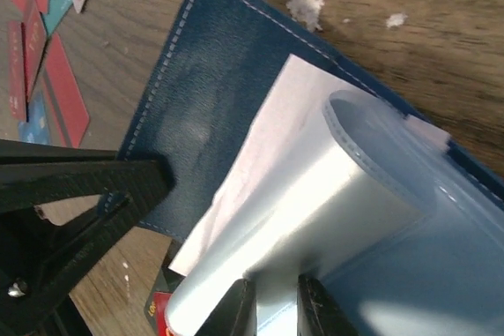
> What's the approach distance from the fingertips to the red plastic card @ 18,108 in centimeters? Number only.
25
> The red plastic card @ 18,108 - right of the hand or not?
no
> How far do the fingertips need to slide left or right to match up with the red VIP card @ 63,95 in centimeters?
left 16
> wrist camera: gripper needs up or down to point at the red VIP card @ 63,95?
up
